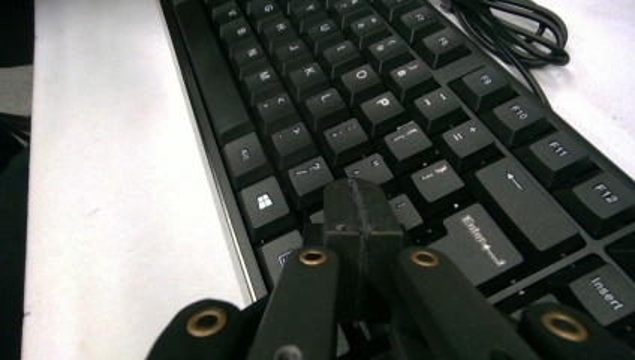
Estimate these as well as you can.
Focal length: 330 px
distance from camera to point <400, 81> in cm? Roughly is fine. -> 14 centimeters.
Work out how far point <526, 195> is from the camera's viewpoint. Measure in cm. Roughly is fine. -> 10 centimeters.
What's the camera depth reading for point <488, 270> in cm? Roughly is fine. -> 10 centimeters.
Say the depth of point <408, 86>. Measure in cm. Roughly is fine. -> 13 centimeters.
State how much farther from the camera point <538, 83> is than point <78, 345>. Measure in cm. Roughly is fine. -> 2 centimeters.
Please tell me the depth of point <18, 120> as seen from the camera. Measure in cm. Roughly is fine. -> 107 centimeters.
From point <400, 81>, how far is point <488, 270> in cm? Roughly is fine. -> 8 centimeters.
